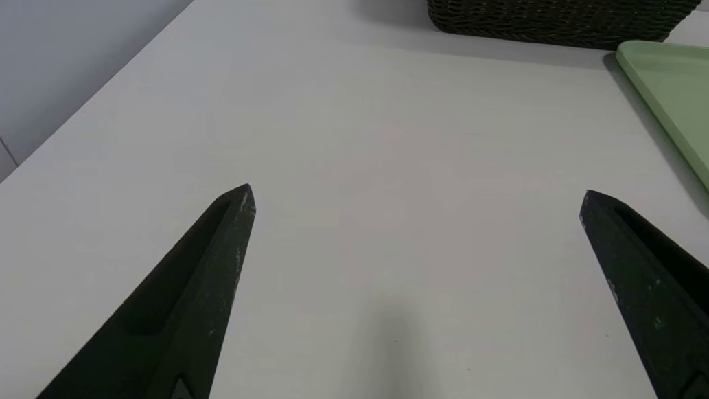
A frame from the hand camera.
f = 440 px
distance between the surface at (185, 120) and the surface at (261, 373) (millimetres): 197
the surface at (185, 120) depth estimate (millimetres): 311
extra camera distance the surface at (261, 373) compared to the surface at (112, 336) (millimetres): 105
